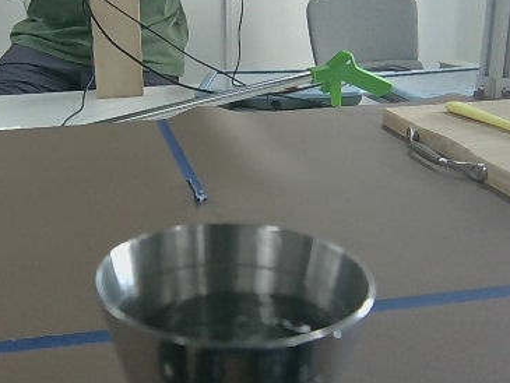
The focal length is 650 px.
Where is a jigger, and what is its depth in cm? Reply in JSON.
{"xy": [232, 319], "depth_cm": 21.3}
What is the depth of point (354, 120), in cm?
66.4
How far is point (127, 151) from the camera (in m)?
0.593
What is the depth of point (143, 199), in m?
0.477
